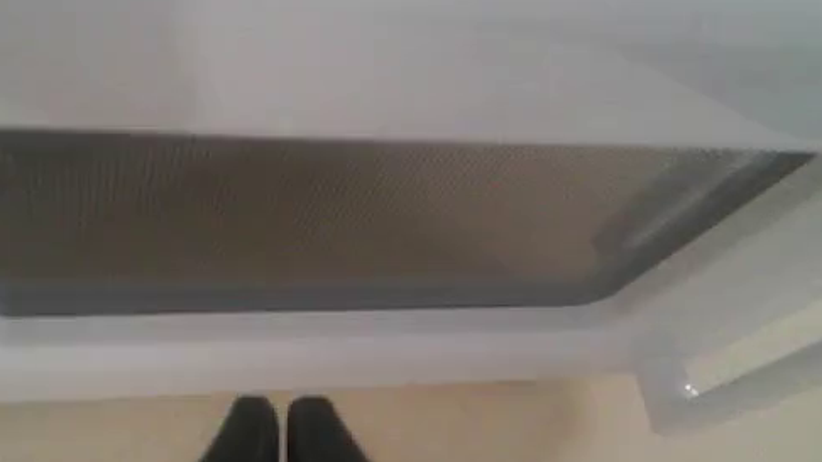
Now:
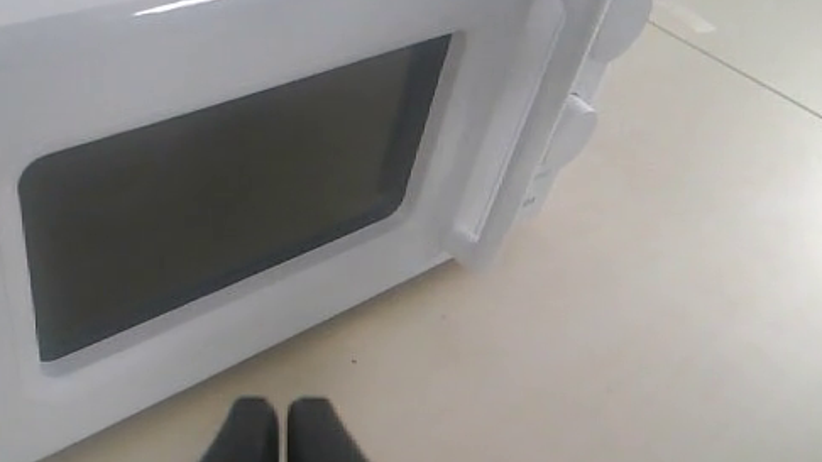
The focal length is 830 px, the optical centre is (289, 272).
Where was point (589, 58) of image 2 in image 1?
out of view
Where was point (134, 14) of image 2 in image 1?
out of view
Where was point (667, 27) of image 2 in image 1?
out of view
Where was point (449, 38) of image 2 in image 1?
out of view
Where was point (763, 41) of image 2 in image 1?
out of view
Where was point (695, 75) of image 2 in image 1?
out of view
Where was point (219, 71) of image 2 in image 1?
out of view
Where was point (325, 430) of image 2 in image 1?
on the gripper
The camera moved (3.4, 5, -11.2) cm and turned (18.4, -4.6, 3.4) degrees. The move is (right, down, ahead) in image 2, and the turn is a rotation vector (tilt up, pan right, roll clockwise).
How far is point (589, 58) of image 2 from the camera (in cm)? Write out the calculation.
Match in image 1: out of view, so can't triangulate
Depth: about 45.5 cm
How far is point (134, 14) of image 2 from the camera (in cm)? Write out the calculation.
Match in image 1: out of view, so can't triangulate
Depth: about 27.6 cm
